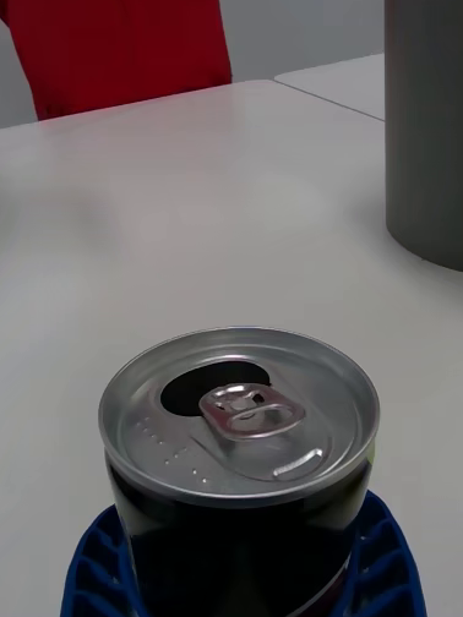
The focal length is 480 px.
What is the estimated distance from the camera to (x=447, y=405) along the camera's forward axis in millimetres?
219

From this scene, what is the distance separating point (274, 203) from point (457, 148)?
17.7cm

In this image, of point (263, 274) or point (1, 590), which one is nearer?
point (1, 590)

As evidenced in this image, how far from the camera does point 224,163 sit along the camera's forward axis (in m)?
0.52

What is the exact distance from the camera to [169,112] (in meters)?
0.73

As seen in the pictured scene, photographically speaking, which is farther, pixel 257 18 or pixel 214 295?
pixel 257 18

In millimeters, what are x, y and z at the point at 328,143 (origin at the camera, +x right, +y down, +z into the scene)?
(106, -178, 533)

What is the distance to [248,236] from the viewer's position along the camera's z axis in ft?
1.24

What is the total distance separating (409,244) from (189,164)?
280mm

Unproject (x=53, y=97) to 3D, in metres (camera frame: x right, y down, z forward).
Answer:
(-0.283, -0.335, 0.790)

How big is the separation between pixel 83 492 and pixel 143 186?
1.158 ft

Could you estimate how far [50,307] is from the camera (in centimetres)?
31.8

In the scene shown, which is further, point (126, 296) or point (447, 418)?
point (126, 296)

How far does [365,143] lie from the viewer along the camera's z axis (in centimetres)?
51.8

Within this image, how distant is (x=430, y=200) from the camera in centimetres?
30.2

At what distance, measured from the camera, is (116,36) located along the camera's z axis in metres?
0.75

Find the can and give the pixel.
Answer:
(239, 436)

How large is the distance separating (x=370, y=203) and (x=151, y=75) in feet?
1.78
